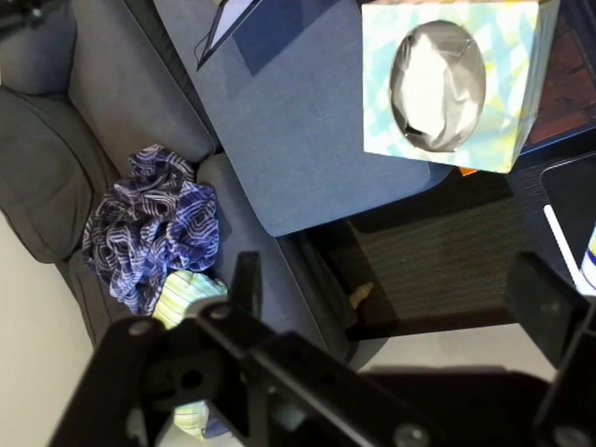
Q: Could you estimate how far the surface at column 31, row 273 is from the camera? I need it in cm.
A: Approximately 176.9 cm.
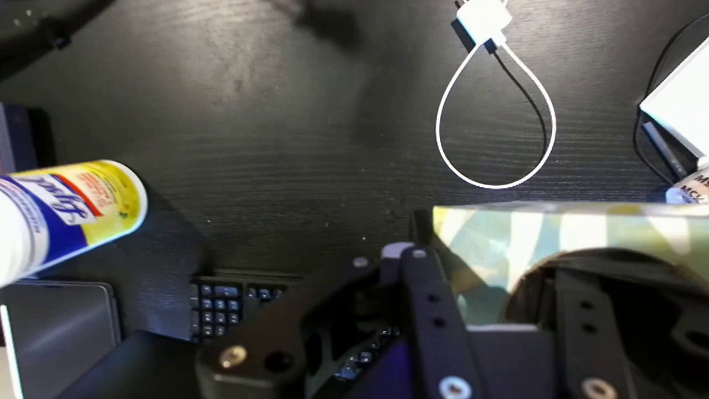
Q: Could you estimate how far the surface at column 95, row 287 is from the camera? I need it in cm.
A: Approximately 60.8 cm.
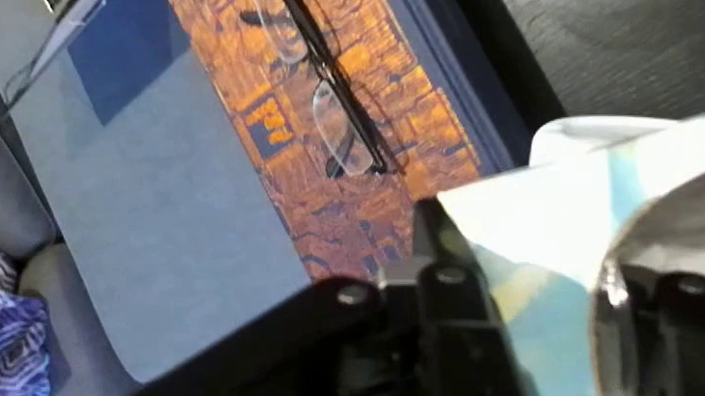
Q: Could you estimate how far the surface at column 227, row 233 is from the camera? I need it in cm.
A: Approximately 96.5 cm.
